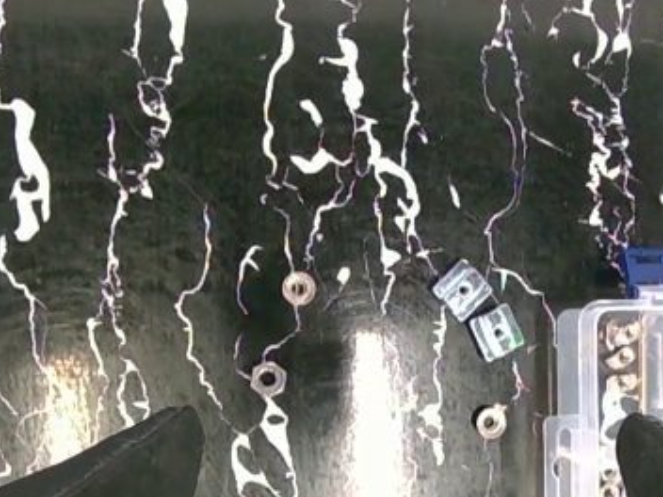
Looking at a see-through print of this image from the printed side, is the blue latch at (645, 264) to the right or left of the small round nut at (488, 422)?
right

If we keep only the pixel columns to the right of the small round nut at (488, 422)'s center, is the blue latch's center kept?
yes

